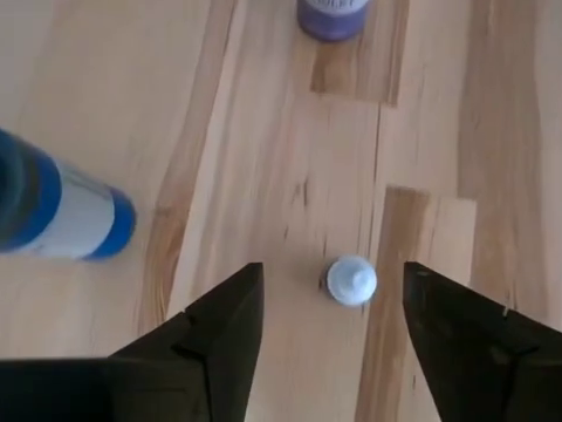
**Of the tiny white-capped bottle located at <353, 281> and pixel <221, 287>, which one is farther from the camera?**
Probably the tiny white-capped bottle located at <353, 281>.

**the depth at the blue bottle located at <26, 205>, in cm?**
Approximately 10 cm.

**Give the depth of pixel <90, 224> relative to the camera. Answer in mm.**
Pixel <90, 224> sits about 137 mm away.

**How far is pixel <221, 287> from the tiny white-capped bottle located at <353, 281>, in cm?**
The distance is about 6 cm.

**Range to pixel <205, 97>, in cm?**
I'd say 18 cm.

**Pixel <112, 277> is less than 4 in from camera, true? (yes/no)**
no

